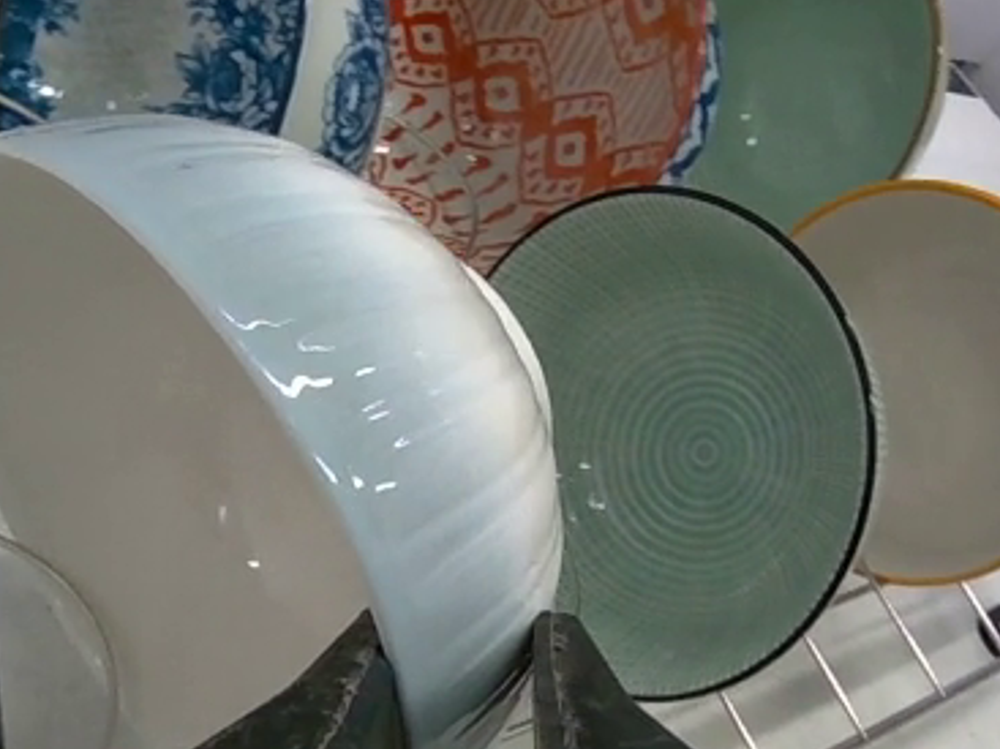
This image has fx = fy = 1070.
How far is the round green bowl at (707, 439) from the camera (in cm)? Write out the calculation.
Real size ≈ 10.2 cm
Edges: (651, 188), (751, 671)
Size in the image = sqrt((751 - 651)^2 + (671 - 188)^2) = 493 px
Depth = focal length * real size / size in the image = 1070 * 10.2 / 493 = 22.1 cm
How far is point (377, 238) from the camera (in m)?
0.135
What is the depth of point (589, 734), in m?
0.096
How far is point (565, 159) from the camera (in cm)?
31.7
